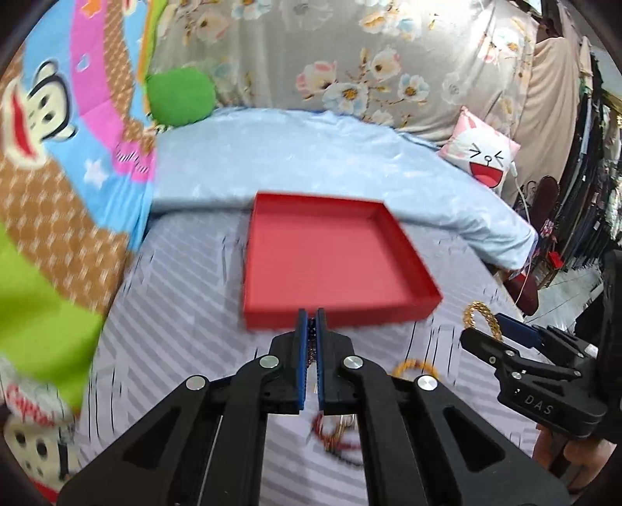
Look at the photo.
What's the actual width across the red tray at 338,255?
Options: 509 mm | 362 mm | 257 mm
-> 257 mm
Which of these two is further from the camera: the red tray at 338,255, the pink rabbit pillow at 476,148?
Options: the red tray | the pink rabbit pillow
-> the pink rabbit pillow
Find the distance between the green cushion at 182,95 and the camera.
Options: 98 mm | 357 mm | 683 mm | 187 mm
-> 683 mm
